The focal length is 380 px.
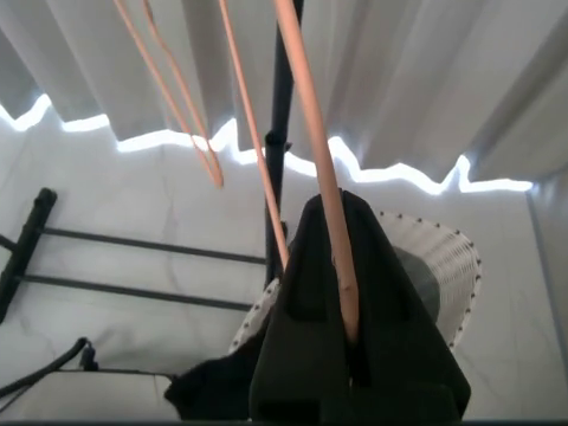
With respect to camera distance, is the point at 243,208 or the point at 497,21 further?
the point at 243,208

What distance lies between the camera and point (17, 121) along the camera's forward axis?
1.269 metres

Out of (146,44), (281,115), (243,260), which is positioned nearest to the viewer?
(281,115)

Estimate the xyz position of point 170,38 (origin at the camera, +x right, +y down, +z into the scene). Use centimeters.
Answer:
(-27.3, -42.2, 92.9)

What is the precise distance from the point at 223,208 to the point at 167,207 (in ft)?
0.560

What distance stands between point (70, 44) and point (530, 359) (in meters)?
1.546

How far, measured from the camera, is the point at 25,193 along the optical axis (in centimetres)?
118.6

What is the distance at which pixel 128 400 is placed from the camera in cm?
71.3

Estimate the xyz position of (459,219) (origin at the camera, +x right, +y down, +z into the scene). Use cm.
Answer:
(58.4, 2.2, 124.4)

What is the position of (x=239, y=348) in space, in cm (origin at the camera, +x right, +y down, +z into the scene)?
(-7.5, 22.7, 64.2)

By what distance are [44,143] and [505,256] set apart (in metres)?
1.537

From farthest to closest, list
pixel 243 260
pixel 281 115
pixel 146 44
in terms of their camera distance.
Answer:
pixel 243 260, pixel 146 44, pixel 281 115

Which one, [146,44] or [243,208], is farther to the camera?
[243,208]

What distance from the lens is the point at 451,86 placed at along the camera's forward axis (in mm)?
944

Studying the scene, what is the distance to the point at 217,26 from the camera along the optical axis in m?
0.880

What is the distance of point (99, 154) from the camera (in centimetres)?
124.9

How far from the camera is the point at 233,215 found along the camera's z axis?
3.950 ft

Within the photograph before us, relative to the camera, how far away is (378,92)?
3.248 ft

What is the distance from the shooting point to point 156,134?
4.199ft

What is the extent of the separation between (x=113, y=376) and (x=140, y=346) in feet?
0.977

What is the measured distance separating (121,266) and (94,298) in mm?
110

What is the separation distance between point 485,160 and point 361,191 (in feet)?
1.343
